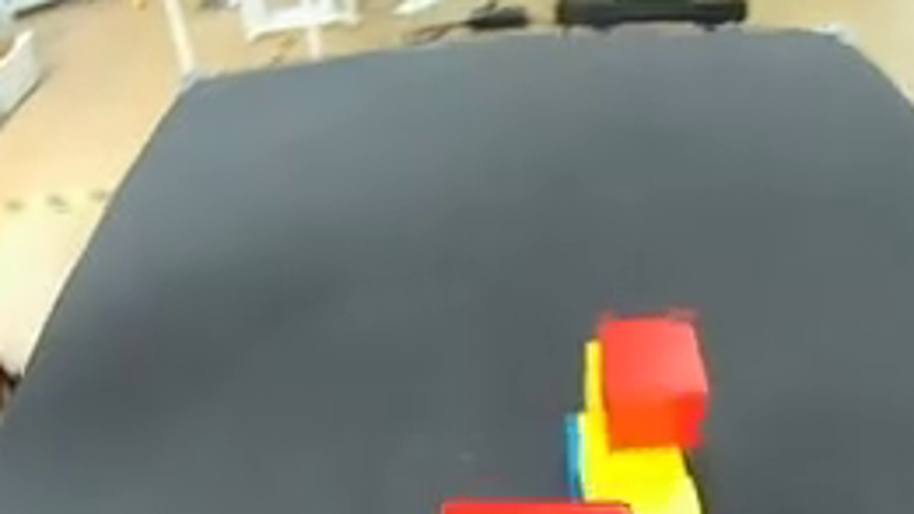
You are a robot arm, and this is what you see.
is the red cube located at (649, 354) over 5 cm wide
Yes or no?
No.

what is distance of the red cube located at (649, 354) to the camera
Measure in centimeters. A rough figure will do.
About 23 cm.

